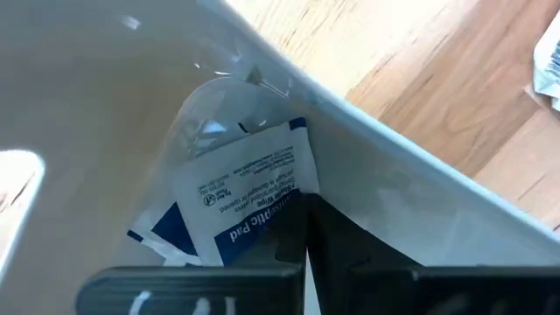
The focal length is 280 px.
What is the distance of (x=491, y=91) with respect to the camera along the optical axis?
10.2 cm

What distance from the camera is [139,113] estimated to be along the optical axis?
115 mm

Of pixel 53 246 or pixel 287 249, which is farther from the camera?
pixel 53 246

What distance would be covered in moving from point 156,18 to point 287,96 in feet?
0.185

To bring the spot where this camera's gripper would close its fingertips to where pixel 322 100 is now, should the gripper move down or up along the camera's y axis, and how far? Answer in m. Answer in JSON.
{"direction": "up", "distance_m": 0.042}

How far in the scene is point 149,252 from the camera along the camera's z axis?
12.1cm

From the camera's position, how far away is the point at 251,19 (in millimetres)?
101

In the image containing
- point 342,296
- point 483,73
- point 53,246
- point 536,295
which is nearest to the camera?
point 536,295

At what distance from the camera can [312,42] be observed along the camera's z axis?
102 mm

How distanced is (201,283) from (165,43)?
10.0cm

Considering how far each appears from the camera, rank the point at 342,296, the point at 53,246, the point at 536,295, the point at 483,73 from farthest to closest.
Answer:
the point at 53,246 > the point at 483,73 > the point at 342,296 > the point at 536,295

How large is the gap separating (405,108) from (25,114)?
0.489ft

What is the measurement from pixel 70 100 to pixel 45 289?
9.0 centimetres

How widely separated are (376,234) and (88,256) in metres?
0.129

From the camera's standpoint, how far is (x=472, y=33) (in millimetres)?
98

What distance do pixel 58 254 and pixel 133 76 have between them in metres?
0.089

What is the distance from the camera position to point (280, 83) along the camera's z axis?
108 millimetres

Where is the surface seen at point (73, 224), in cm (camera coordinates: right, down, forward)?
(-9.3, 2.9, 12.5)

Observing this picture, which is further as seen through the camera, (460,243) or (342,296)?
(460,243)

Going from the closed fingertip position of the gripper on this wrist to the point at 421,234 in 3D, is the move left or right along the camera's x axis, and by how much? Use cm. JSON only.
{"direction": "right", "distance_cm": 4.7}

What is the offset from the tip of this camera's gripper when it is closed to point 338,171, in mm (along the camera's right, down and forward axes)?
(12, -15, 4)

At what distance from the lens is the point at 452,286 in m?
0.036

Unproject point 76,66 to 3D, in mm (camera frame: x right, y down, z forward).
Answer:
(-80, -36, 109)

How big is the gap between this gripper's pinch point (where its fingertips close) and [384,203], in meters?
0.032

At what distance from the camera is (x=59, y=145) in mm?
117

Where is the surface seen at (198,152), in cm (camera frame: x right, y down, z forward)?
(-3.3, -0.3, 11.0)

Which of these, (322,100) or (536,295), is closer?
(536,295)
